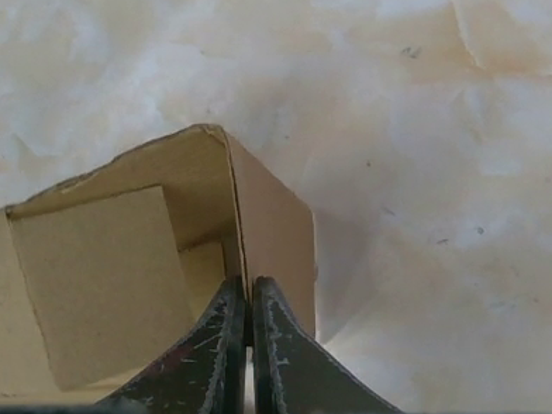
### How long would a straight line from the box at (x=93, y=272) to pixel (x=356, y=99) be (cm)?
11.3cm.

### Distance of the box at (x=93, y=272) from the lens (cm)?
15.1cm.

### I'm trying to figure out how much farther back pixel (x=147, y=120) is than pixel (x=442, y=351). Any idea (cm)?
4.3cm.

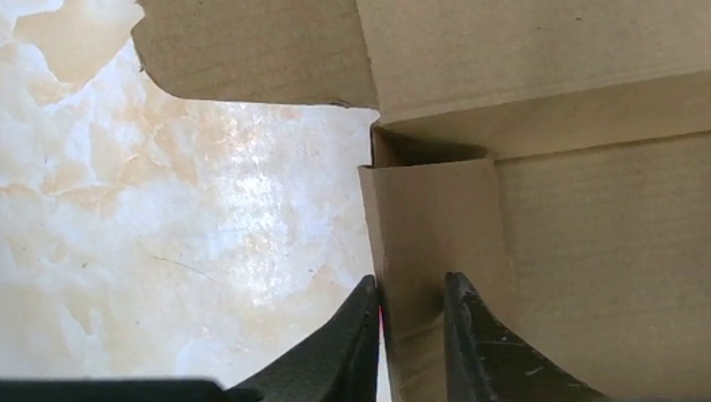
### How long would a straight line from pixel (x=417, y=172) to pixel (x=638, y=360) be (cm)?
9.9cm.

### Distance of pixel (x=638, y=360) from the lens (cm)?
17.5cm.

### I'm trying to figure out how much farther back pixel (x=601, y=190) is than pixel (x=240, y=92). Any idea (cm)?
4.2cm.

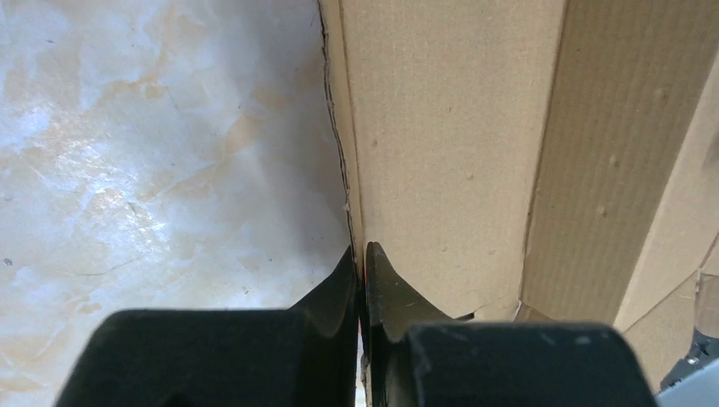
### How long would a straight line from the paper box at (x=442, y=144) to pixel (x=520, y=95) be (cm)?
4.0cm.

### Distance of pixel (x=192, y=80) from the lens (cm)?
11.2cm.

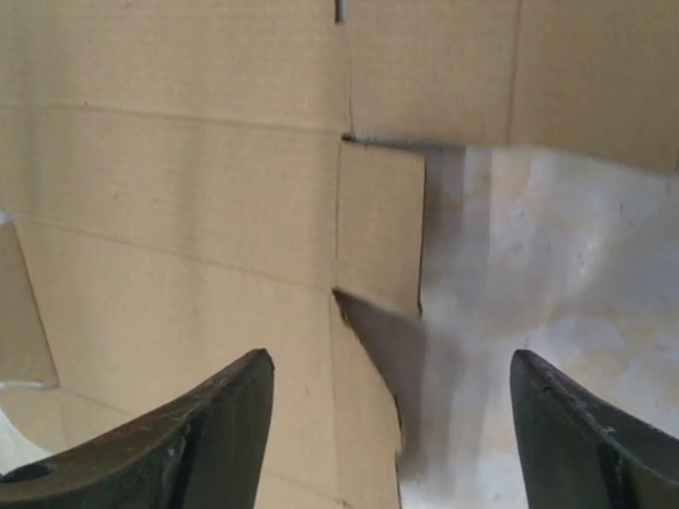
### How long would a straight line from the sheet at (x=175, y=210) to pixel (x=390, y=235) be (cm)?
9.7cm.

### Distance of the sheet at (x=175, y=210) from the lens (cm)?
23.0cm.

